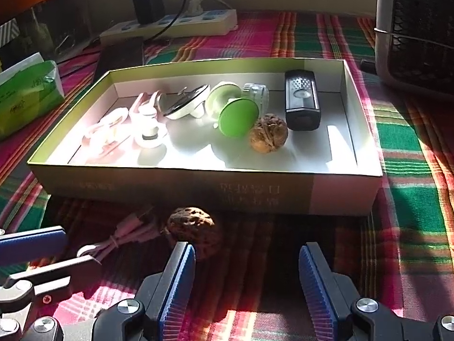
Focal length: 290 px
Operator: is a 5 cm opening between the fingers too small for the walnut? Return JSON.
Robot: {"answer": false}
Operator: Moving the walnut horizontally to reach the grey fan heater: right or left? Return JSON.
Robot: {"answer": "right"}
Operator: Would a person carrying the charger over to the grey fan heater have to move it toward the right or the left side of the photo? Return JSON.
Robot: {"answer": "right"}
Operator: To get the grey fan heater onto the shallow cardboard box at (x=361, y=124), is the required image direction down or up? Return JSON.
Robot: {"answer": "down"}
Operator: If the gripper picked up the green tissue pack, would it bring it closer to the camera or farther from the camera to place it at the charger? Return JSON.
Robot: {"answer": "farther"}
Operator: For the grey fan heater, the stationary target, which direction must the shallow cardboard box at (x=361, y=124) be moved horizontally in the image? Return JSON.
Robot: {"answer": "right"}
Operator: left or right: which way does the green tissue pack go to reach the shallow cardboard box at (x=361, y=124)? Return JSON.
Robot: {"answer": "right"}
